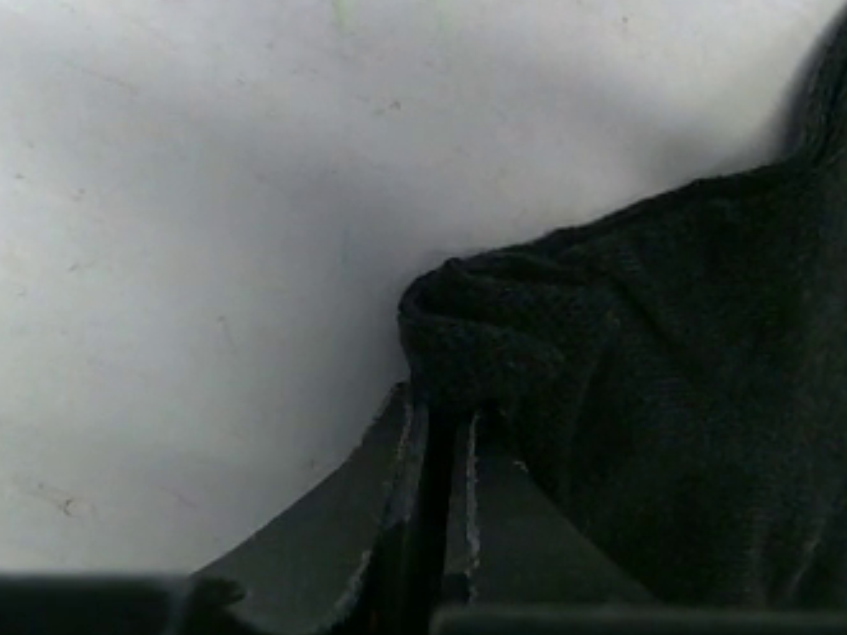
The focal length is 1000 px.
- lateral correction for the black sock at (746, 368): Right
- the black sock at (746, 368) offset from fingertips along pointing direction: 1.8 cm
